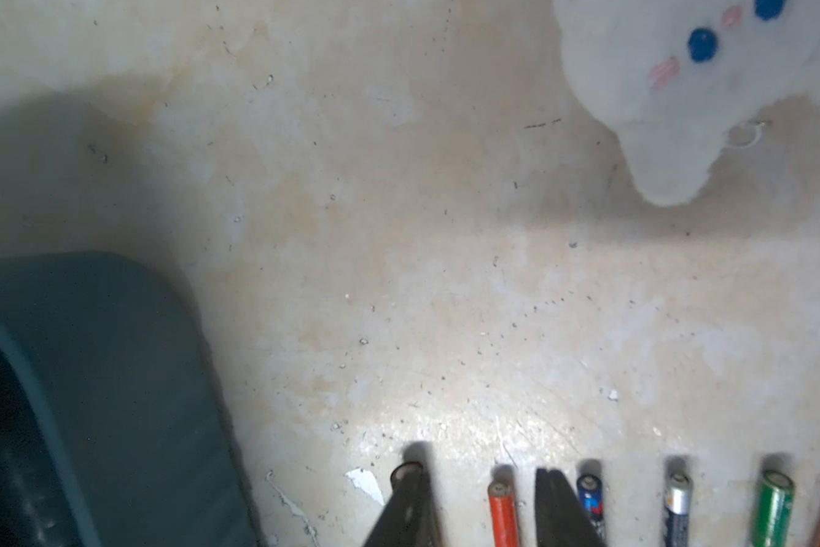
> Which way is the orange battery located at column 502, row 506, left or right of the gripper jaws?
right
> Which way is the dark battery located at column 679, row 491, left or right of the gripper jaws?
right
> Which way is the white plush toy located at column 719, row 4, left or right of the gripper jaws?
right
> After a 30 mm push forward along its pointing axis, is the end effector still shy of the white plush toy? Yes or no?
yes
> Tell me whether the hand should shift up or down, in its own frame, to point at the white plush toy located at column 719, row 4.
up
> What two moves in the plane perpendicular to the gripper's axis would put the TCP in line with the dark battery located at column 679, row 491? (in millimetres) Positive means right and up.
73, -48
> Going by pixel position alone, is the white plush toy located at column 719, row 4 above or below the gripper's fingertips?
above
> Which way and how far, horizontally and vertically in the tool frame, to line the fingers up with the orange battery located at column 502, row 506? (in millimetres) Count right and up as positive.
11, -65
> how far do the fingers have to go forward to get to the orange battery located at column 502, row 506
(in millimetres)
44
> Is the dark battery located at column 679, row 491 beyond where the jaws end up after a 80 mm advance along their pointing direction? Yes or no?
no
